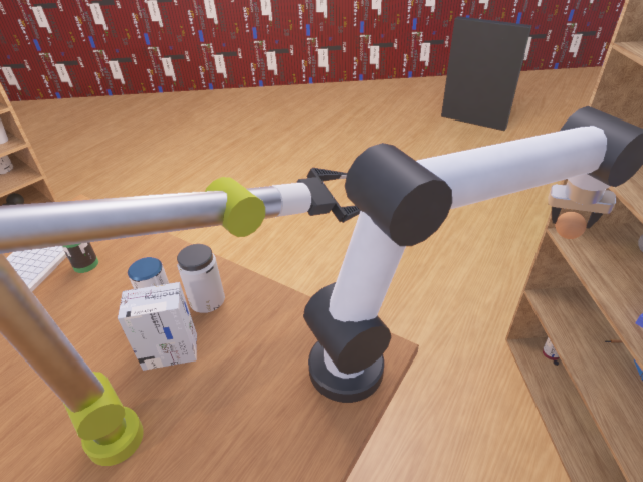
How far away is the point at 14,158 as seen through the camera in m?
2.11

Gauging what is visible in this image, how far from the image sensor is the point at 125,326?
30.96 inches

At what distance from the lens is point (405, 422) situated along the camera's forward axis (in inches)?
55.90

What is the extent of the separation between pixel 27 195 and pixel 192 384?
1790mm

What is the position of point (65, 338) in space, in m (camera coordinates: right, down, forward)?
(-0.330, 0.127, 0.600)

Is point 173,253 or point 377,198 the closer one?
point 377,198

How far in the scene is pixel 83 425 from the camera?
0.65m

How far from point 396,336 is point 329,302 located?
223 millimetres

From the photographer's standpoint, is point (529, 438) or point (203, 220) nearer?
point (203, 220)

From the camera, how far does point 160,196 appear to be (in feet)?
1.98

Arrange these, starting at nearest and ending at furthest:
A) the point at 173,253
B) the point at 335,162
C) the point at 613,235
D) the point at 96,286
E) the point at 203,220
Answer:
1. the point at 203,220
2. the point at 96,286
3. the point at 173,253
4. the point at 613,235
5. the point at 335,162

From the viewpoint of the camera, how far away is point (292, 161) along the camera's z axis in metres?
2.63

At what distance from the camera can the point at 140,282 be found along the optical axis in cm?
88.5

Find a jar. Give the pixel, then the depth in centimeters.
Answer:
(201, 277), 90.0 centimeters

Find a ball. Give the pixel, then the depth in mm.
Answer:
(571, 225), 941 mm

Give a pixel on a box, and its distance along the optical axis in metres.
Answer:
(158, 325), 0.800 metres

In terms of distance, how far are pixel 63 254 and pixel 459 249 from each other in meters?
1.51

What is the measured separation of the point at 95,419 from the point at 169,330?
7.38 inches

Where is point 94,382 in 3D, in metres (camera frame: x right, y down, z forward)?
(-0.321, 0.200, 0.659)

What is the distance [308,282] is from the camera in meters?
1.89
